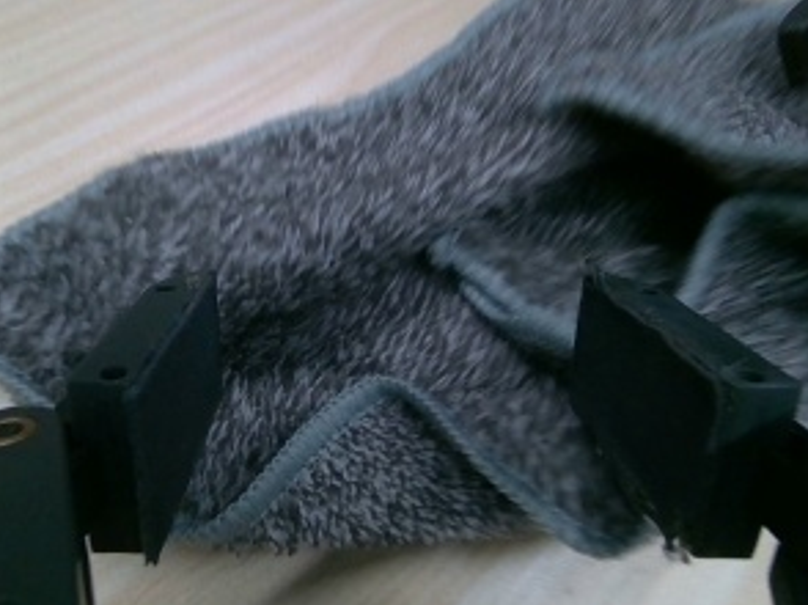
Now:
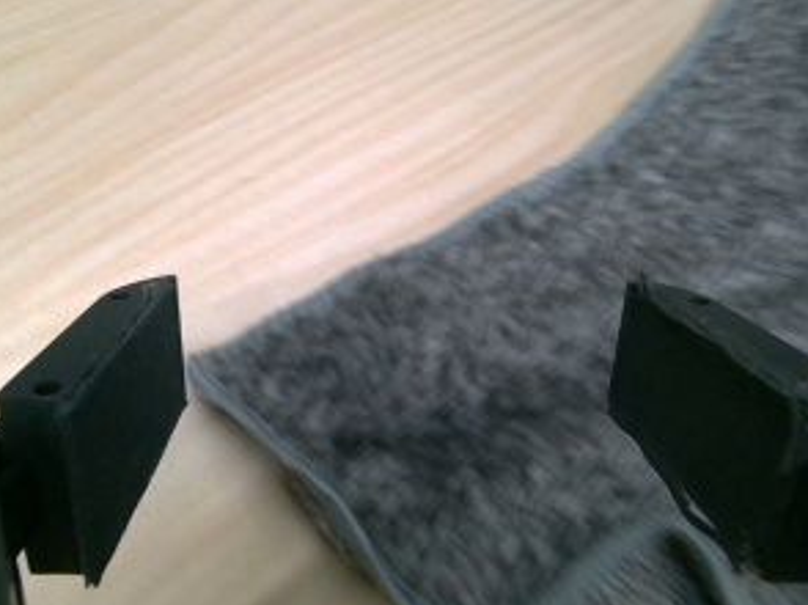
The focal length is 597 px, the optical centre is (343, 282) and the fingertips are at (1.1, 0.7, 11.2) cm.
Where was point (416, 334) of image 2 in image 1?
[156, 235]
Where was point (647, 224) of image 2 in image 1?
[454, 155]
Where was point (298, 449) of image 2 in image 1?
[17, 366]
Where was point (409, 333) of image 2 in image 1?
[146, 235]
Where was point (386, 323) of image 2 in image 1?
[125, 225]
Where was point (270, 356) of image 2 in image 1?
[10, 269]
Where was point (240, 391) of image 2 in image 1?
out of view
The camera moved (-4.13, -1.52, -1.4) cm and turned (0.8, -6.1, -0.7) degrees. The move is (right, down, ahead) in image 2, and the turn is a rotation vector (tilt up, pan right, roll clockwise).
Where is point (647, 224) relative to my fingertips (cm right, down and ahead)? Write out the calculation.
In image 1: (454, 155)
Lens distortion: small
Corrected for the turn = (454, 155) rotated by (-0.8, 6.1, 0.7) degrees = (522, 162)
Parallax in x = 522 - 647 = -125 px
Pixels from centre = 522 - 343 = 179 px
Depth = (focal length * move right - pixels from centre * move ahead) / parallax = (597 * (-4.13) - 179 * (-1.4)) / (-125) = (-2465.61 - (-250.6)) / (-125) = -2215.01 / (-125) = 17.7 cm
Right of the camera = (x - centre x) * depth / focal length = (647 - 343) * 17.7 / 597 = 9.0 cm
Down from the camera = (y - centre y) * depth / focal length = (224 - 282) * 17.7 / 597 = -1.7 cm
From the fingertips = (right, down, depth) - fingertips = (9.0, -1.7, 17.7) - (1.1, 0.7, 11.2) = (7.9, -2.4, 6.5) cm
Would the fingertips close on that exact spot? no
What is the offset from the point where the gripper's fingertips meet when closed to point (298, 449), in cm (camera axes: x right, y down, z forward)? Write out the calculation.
In image 1: (17, 366)
Lens distortion: small
Corrected for the turn = (17, 366) rotated by (-0.8, 6.1, 0.7) degrees = (94, 367)
Parallax in x = 94 - 298 = -204 px
Pixels from centre = 94 - 343 = -249 px
Depth = (focal length * move right - pixels from centre * move ahead) / parallax = (597 * (-4.13) - (-249) * (-1.4)) / (-204) = (-2465.61 - 348.6) / (-204) = -2814.21 / (-204) = 13.8 cm
Right of the camera = (x - centre x) * depth / focal length = (298 - 343) * 13.8 / 597 = -1.0 cm
Down from the camera = (y - centre y) * depth / focal length = (449 - 282) * 13.8 / 597 = 3.9 cm
From the fingertips = (right, down, depth) - fingertips = (-1.0, 3.9, 13.8) - (1.1, 0.7, 11.2) = (-2.1, 3.2, 2.6) cm
Would the fingertips close on that exact spot? no
